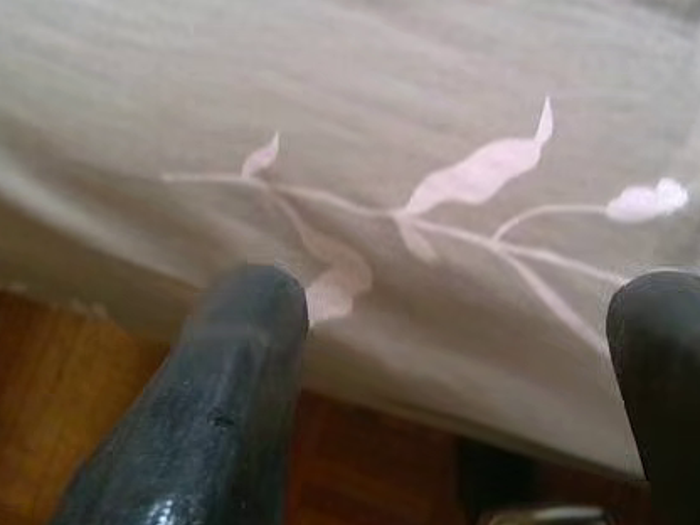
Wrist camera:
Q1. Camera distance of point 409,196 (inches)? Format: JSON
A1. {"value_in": 10.3}

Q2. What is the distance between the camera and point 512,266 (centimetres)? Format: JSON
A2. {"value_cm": 25.3}

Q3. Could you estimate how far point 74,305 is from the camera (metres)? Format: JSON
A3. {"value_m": 0.354}

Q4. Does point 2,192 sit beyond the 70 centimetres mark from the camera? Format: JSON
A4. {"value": false}

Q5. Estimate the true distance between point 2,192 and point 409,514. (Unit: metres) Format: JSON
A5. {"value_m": 0.510}

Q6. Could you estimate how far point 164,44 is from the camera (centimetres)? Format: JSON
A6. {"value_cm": 28.2}

